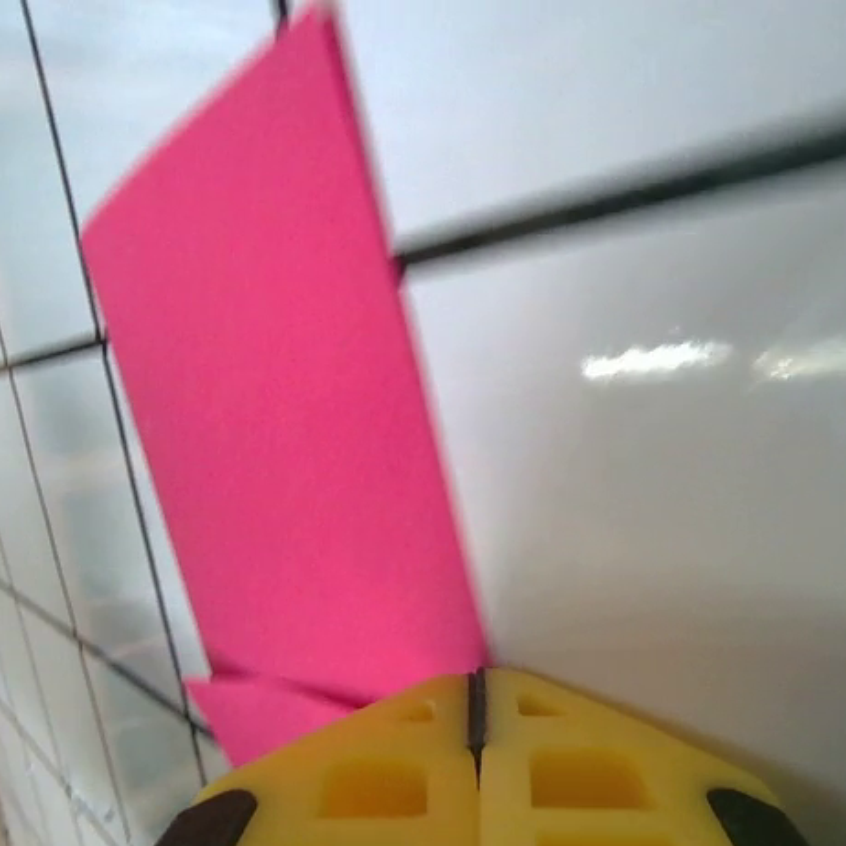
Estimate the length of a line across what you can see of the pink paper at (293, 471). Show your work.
Real size ≈ 9.8 cm
Opposite edges: (201, 108), (349, 690)
Size in pixels = sqrt((349 - 201)^2 + (690 - 108)^2) = 601 px
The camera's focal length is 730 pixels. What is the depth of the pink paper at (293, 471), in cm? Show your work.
Distance = focal length * real size / size in pixels = 730 * 9.8 / 601 = 11.9 cm
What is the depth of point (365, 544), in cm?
10.9
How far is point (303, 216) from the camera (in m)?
0.10
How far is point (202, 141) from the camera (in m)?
0.12
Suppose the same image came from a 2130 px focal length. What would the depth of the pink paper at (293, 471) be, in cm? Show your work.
Distance = focal length * real size / size in pixels = 2130 * 9.8 / 601 = 34.7 cm
